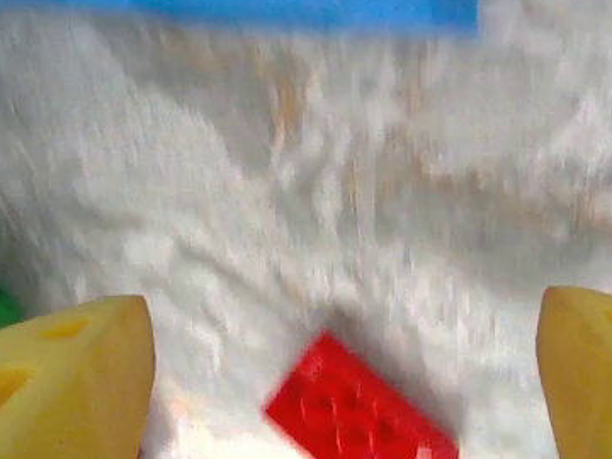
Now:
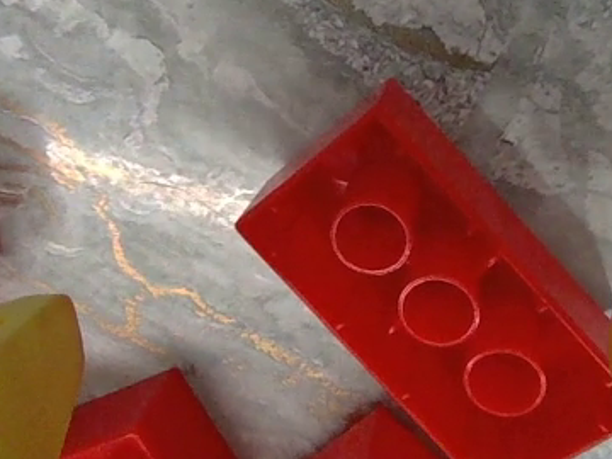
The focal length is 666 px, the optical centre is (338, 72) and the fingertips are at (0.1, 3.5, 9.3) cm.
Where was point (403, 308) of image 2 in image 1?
[339, 443]
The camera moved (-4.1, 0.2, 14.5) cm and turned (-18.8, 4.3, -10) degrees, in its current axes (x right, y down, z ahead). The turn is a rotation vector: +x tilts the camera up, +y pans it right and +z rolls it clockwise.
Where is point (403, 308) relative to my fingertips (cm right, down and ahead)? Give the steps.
Same point in image 1: (339, 443)
Lens distortion: small
Corrected for the turn = (339, 443) rotated by (18.8, -4.3, 10) degrees = (252, 187)
Shift in x = 252 − 403 = -151 px
Pixels from centre = 252 − 338 = -86 px
Depth = (focal length × move right − pixels from centre × move ahead) / shift = (666 × (-4.1) − (-86) × 14.5) / (-151) = (-2730.6 − (-1247)) / (-151) = -1483.6 / (-151) = 9.8 cm
Right of the camera = (x − centre x) × depth / focal length = (403 − 338) × 9.8 / 666 = 1.0 cm
Down from the camera = (y − centre y) × depth / focal length = (308 − 72) × 9.8 / 666 = 3.5 cm
From the fingertips = (right, down, depth) − fingertips = (1.0, 3.5, 9.8) − (0.1, 3.5, 9.3) = (0.9, 0.0, 0.5) cm
If I closed now, would that point be between the fingertips? yes
